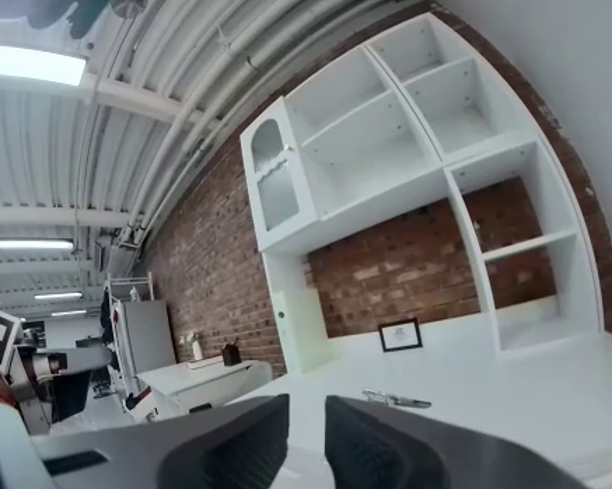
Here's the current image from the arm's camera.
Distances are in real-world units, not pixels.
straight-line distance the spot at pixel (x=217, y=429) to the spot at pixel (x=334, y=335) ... 100.2 centimetres
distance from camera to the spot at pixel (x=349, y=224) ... 80.4 centimetres
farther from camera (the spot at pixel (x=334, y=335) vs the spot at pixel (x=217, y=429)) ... The spot at pixel (x=334, y=335)
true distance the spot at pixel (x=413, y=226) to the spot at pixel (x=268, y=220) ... 59.6 centimetres
